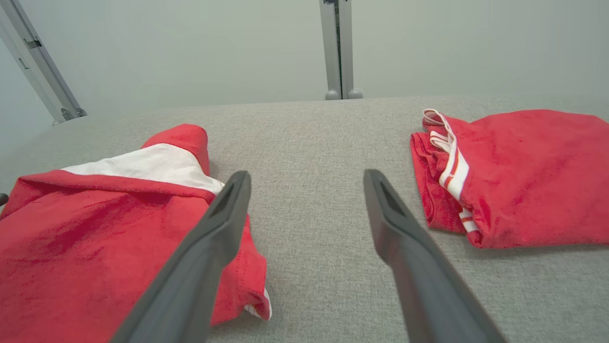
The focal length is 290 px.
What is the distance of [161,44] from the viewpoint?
2.740 feet

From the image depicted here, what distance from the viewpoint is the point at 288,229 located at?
0.261m

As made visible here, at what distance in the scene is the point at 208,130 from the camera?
0.428 m

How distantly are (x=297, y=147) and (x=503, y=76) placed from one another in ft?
2.175

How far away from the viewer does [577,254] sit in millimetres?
211

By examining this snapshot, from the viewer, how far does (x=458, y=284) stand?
0.224 feet

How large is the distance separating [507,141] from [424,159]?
77mm

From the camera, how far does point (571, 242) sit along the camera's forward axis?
206 mm

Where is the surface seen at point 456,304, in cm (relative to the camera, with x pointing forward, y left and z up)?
(6.4, -3.3, -2.9)

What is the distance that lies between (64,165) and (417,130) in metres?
0.505

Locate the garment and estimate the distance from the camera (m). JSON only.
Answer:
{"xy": [70, 226], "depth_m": 0.231}

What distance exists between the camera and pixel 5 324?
201 mm

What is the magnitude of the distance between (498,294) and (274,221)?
17.8 cm

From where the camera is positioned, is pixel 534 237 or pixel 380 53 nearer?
pixel 534 237

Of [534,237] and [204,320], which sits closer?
[204,320]

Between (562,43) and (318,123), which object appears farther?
(562,43)

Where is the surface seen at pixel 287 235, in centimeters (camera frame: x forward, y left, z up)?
(25.6, 1.6, -5.7)

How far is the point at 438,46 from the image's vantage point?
70.4cm
